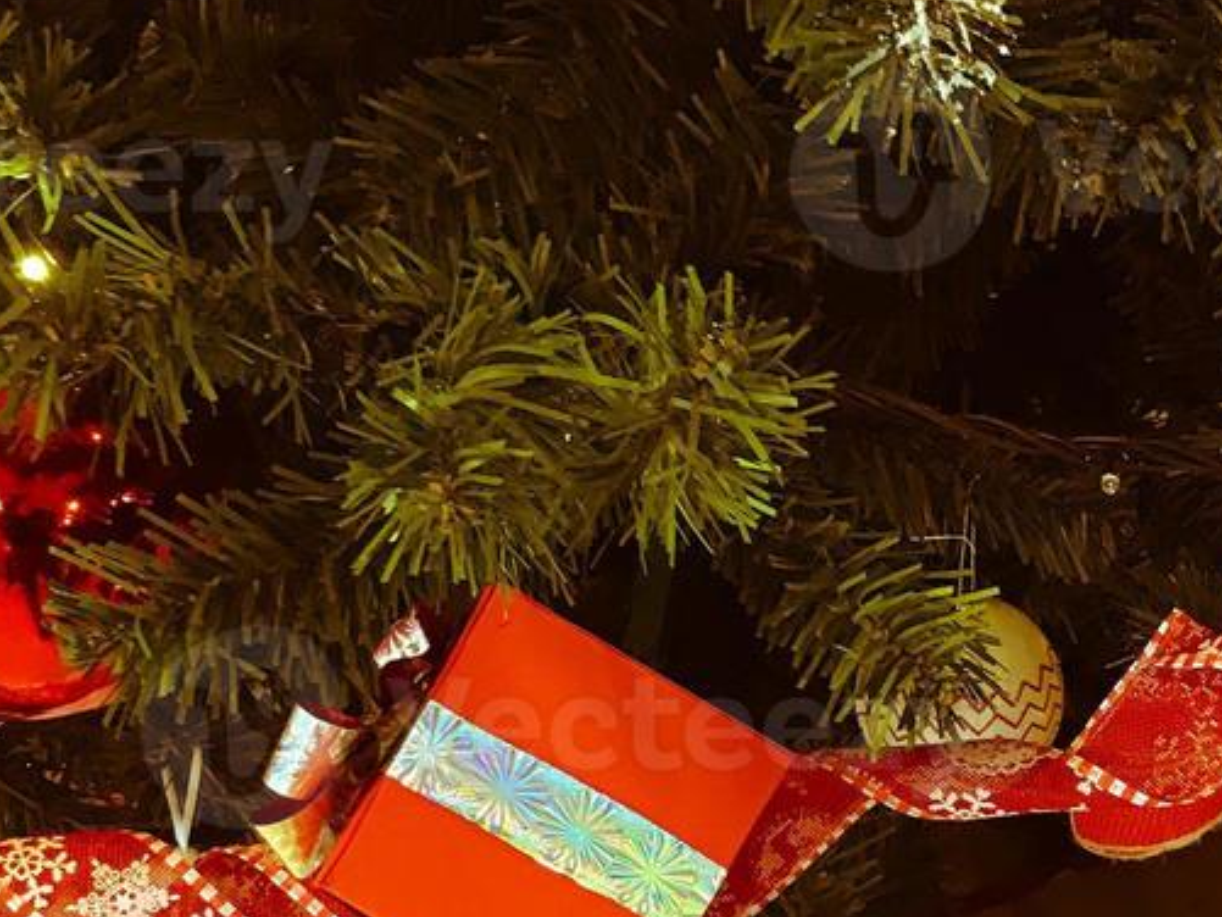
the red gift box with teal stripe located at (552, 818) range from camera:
65.2 cm
